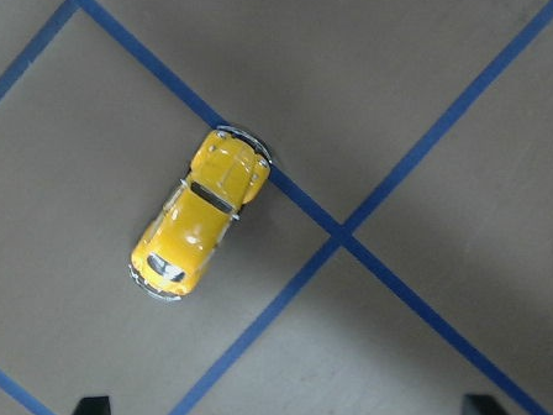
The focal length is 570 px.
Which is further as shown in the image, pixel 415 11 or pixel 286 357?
pixel 286 357

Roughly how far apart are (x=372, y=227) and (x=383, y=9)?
0.150 meters

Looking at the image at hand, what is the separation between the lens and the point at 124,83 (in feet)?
1.251

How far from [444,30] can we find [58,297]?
32.6cm

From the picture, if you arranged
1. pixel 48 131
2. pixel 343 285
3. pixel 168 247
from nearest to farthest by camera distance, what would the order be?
1. pixel 168 247
2. pixel 48 131
3. pixel 343 285

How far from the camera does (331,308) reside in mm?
415

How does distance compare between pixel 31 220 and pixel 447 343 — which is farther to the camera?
pixel 447 343

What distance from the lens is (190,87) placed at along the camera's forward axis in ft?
1.265

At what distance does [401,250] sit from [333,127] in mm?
100

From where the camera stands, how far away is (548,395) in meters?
0.436

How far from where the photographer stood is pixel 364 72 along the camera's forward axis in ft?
1.286

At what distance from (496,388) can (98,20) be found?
1.269ft

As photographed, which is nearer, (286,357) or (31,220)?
(31,220)

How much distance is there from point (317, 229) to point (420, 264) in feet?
0.257

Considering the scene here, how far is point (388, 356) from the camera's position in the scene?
1.387ft

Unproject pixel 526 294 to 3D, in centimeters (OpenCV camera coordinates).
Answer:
(18.0, 6.3, 42.3)

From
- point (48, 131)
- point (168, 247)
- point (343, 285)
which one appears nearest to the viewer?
point (168, 247)

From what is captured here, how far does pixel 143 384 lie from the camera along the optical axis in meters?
0.413

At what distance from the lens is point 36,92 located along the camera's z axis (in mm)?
377

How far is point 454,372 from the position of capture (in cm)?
42.8

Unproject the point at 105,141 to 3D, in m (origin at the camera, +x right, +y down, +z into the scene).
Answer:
(-0.117, -0.045, 0.386)

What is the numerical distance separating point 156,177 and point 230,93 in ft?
0.254

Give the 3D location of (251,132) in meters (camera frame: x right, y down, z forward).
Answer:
(-0.018, -0.052, 0.393)
